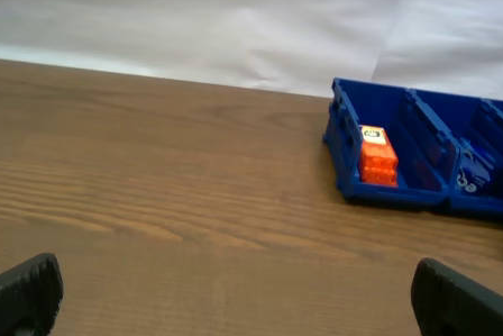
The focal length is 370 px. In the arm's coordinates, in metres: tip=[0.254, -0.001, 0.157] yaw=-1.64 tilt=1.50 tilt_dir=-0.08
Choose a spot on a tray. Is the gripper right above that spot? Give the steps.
Tray: at (405, 199)
Spot straight below the gripper: below the image
Offset right in the image: about 0.184 m
Offset up in the image: about 0.236 m
Image right, in the arm's axes = (cos(yaw), sin(yaw)) = (cos(-1.64), sin(-1.64)) = (-0.069, -0.998)
Image up, in the arm's axes = (-sin(yaw), cos(yaw)) = (0.998, -0.069)
Move = offset right * image right + offset up * image up = 0.184 * (-0.069, -0.998) + 0.236 * (0.998, -0.069) = (0.223, -0.200) m
Target = tip + move = (0.254, -0.001) + (0.223, -0.200) = (0.477, -0.201) m
Length of the move = sqrt(0.223^2 + (-0.200)^2) = 0.300 m
Lined up (within 0.02 m)? 0.300 >= 0.02, so no
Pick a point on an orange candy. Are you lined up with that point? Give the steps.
Orange candy: at (378, 155)
Spot straight below the gripper: below the image
Offset right in the image: about 0.160 m
Offset up in the image: about 0.278 m
Image right, in the arm's axes = (cos(yaw), sin(yaw)) = (cos(-1.64), sin(-1.64)) = (-0.069, -0.998)
Image up, in the arm's axes = (-sin(yaw), cos(yaw)) = (0.998, -0.069)
Move = offset right * image right + offset up * image up = 0.160 * (-0.069, -0.998) + 0.278 * (0.998, -0.069) = (0.266, -0.179) m
Target = tip + move = (0.254, -0.001) + (0.266, -0.179) = (0.520, -0.180) m
Length of the move = sqrt(0.266^2 + (-0.179)^2) = 0.321 m
Lined up (within 0.02 m)? 0.321 >= 0.02, so no
